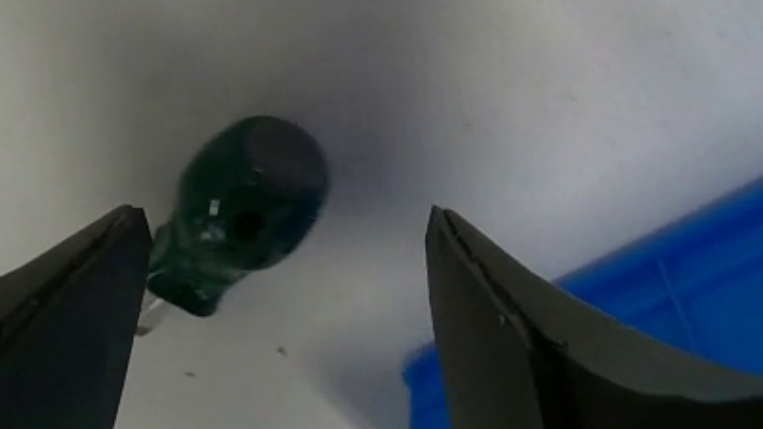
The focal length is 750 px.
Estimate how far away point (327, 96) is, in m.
0.19
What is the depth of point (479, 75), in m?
0.18
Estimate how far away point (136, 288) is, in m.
0.14
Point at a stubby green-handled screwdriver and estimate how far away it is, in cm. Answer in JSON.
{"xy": [247, 208], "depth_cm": 17.2}
